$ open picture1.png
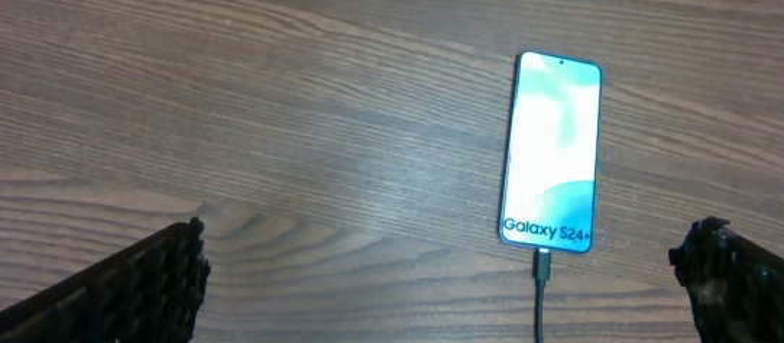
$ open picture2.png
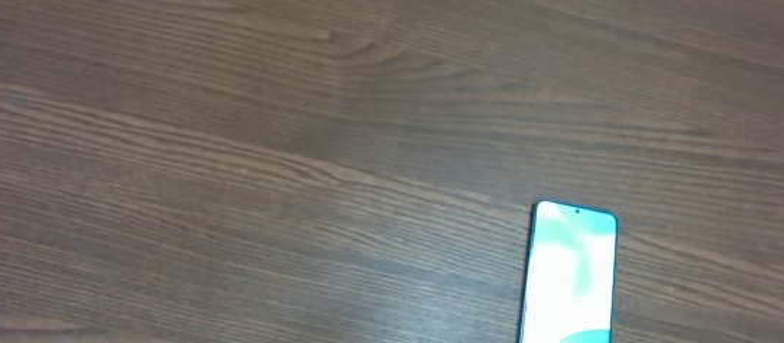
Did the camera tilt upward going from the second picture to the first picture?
no
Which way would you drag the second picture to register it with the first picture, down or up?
up
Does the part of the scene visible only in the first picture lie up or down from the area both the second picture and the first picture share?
down
